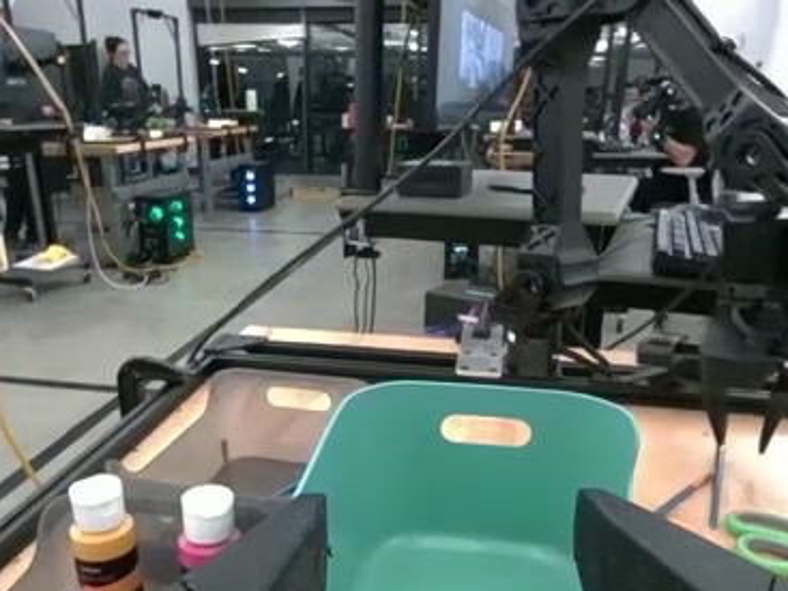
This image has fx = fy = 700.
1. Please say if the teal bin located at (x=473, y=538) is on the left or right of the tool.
right
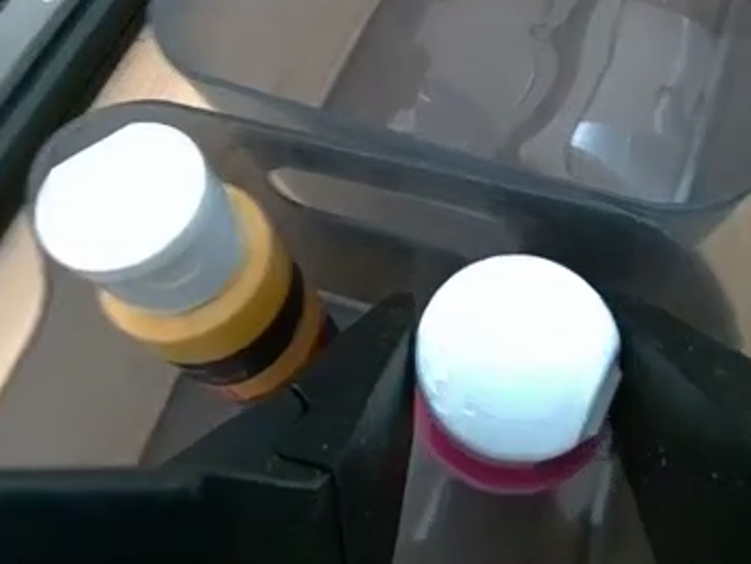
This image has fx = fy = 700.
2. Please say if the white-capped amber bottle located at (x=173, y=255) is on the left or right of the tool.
left
